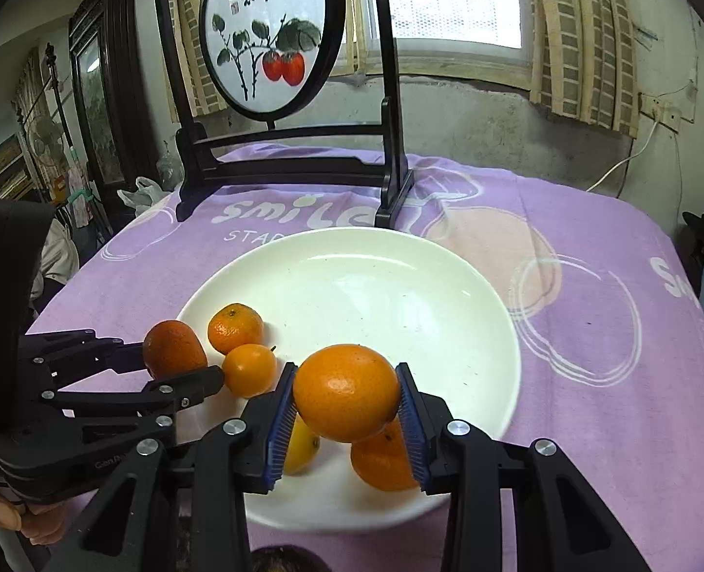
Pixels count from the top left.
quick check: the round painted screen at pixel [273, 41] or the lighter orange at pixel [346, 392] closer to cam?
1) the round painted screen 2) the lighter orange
2
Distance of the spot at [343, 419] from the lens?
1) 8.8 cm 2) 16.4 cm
1
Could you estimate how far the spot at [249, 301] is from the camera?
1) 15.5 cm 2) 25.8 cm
2
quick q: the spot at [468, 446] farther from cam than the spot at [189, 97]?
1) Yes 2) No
2
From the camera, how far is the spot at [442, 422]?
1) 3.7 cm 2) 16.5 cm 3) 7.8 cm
3
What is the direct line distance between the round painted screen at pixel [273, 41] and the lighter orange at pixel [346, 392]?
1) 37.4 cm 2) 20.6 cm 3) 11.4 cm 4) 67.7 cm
1
